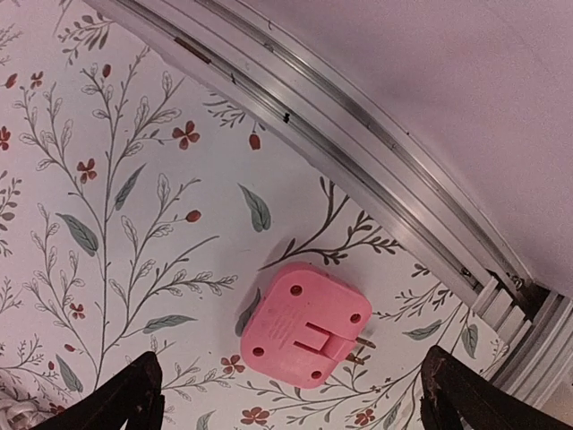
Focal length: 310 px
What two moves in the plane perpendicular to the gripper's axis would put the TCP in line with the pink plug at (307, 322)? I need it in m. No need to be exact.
0.01 to the right; 0.03 down
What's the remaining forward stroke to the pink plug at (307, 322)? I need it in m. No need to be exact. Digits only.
0.05
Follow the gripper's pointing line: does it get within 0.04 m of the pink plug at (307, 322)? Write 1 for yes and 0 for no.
1
